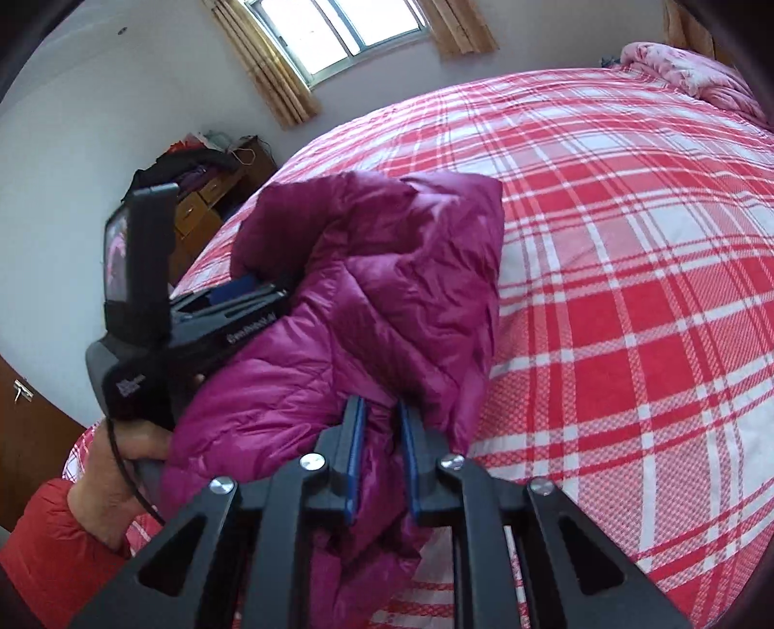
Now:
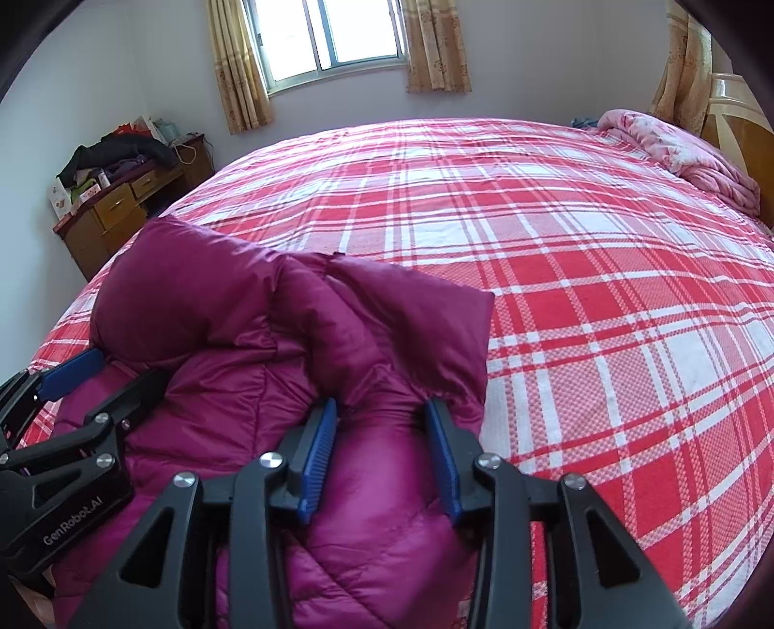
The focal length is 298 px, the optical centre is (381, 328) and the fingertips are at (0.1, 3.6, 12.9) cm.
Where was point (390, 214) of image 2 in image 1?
[439, 164]
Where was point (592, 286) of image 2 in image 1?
[588, 185]
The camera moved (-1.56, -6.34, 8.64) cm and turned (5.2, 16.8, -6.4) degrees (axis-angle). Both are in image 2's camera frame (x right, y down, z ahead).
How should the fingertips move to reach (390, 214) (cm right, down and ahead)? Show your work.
Match in image 1: (439, 164)
Lens distortion: too large to triangulate
Depth ≈ 28.6 cm
Right of the camera ≈ 0.8 cm
Down from the camera ≈ -11.5 cm
From the fingertips = (right, down, depth) - fingertips = (0.8, -11.5, 28.6) - (0.1, 3.6, 12.9) = (0.7, -15.1, 15.7) cm
Between the fingers? no
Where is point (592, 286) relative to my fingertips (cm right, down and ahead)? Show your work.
Match in image 1: (588, 185)
Lens distortion: too large to triangulate
Depth ≈ 17.2 cm
Right of the camera ≈ 15.1 cm
Down from the camera ≈ -3.0 cm
From the fingertips = (right, down, depth) - fingertips = (15.1, -3.0, 17.2) - (0.1, 3.6, 12.9) = (15.0, -6.6, 4.3) cm
Between the fingers? no
